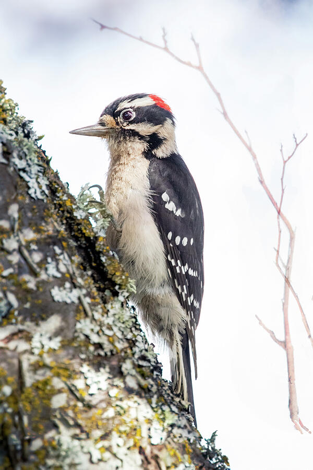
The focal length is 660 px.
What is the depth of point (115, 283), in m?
0.150
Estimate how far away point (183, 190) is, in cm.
22.0
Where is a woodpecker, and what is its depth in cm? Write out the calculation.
Location: (156, 224)
Opposite edges: (130, 96), (195, 422)
Size in the image = sqrt((195 - 130)^2 + (422 - 96)^2) = 332 px
Real size ≈ 10.6 cm
Depth = focal length * real size / size in the image = 660 * 10.6 / 332 = 21.1 cm
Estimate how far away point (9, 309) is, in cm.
13.1
